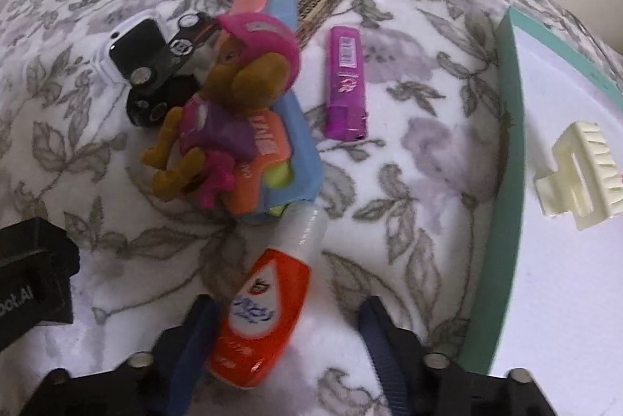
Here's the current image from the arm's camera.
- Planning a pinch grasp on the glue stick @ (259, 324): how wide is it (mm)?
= 22
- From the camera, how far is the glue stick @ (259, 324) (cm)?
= 10.1
